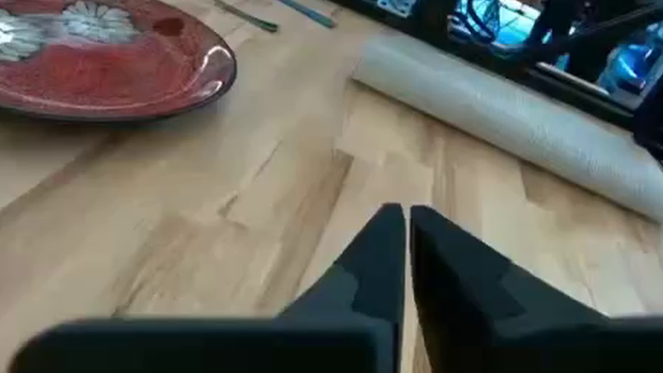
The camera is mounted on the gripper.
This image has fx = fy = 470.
the red plate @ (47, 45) side-to-side offset from the jaws: 26.1 centimeters left
tool tip to the red plate along axis: 27.0 centimeters
the red plate up/down from approach axis (gripper frame): 0.5 centimeters up
